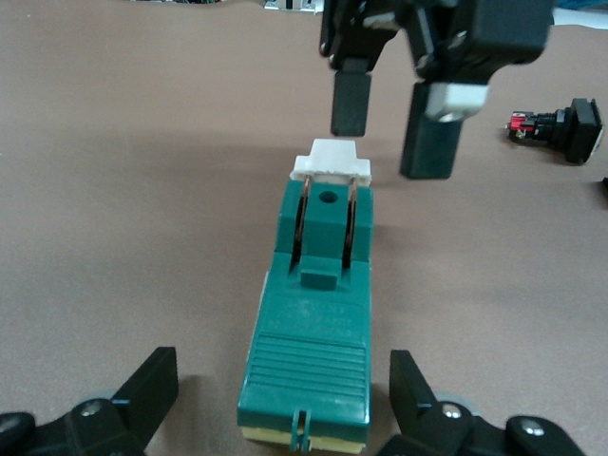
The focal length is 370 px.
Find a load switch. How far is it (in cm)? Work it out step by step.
Location: (319, 313)
Opposite edges: (261, 294), (371, 296)
Size in pixels = √((371 - 261)² + (296 - 294)²) = 110 px
True size ≈ 4.4 cm
Depth = focal length · true size / size in pixels = 370 · 4.4 / 110 = 14.8 cm
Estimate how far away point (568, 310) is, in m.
0.185
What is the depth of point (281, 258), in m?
0.161
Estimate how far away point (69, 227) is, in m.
0.213
